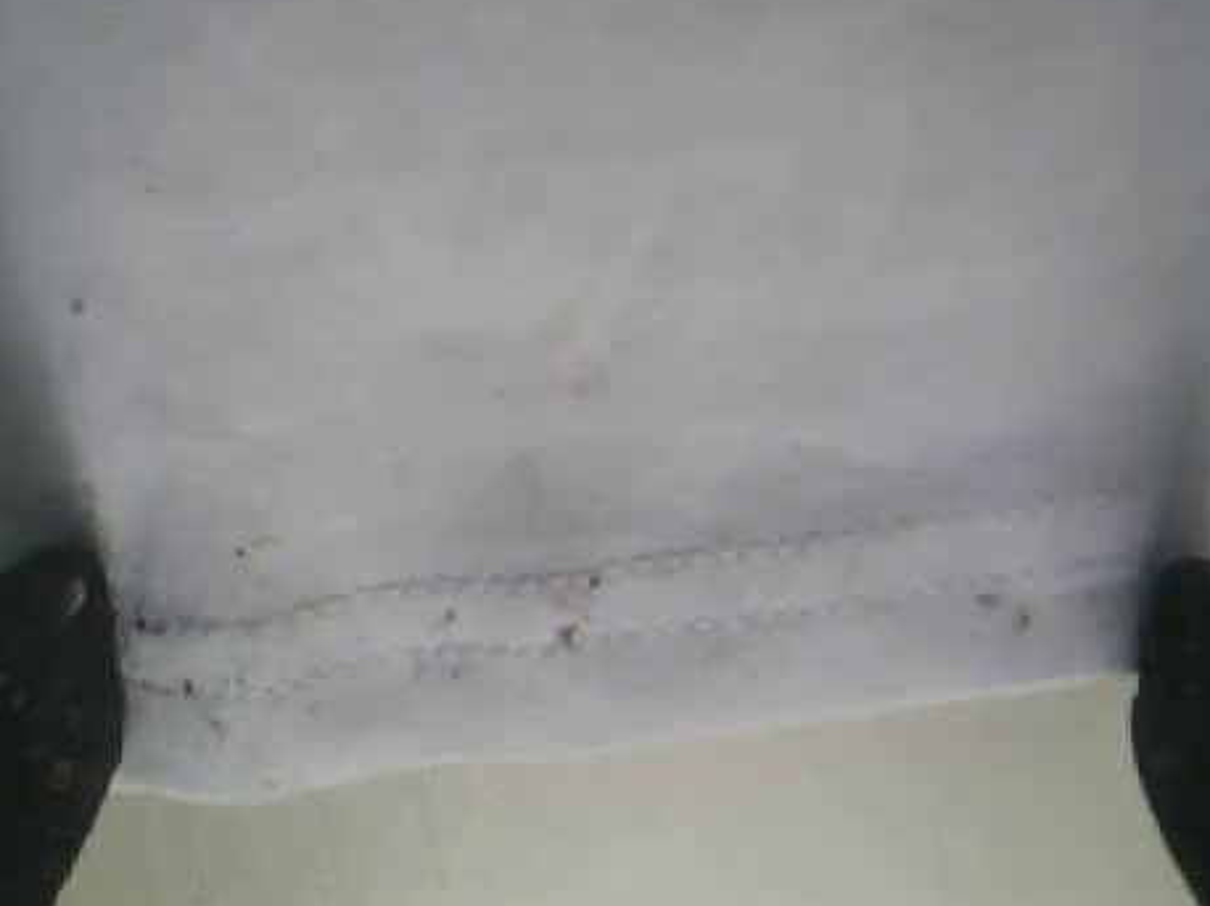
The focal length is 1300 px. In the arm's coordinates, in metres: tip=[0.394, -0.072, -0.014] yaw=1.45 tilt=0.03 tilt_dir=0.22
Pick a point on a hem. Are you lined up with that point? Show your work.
Hem: pixel (582, 619)
Where the gripper would land: (623, 639)
Offset right in the image ≈ -0.004 m
Offset up in the image ≈ 0.001 m
Image right, in the arm's axes = (cos(yaw), sin(yaw)) = (cos(1.45), sin(1.45)) = (0.121, 0.993)
Image up, in the arm's axes = (-sin(yaw), cos(yaw)) = (-0.993, 0.121)
Move = offset right × image right + offset up × image up = -0.004 × (0.121, 0.993) + 0.001 × (-0.993, 0.121) = (-0.001, -0.004) m
New position = tip + move = (0.394, -0.072) + (-0.001, -0.004) = (0.393, -0.076) m
Distance to move = √((-0.001)² + (-0.004)²) = 0.004 m
Lined up (within 0.02 m)? 0.004 < 0.02, so yes
